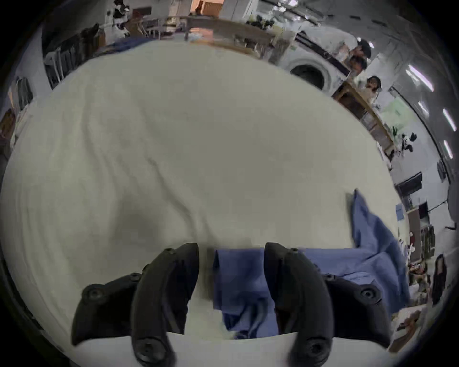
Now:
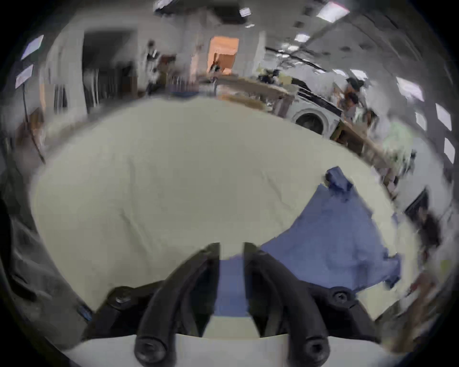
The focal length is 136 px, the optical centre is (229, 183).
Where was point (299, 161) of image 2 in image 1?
[294, 142]
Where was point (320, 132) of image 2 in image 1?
[321, 88]
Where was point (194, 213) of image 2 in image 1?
out of view
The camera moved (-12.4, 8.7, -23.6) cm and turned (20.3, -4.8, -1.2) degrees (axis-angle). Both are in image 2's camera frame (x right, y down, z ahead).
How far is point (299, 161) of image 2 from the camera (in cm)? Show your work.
In image 1: (294, 142)
Lens distortion: too large to triangulate
Depth ≈ 44.0 cm
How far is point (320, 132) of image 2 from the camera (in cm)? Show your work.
In image 1: (321, 88)
Lens distortion: too large to triangulate
Depth ≈ 126.0 cm
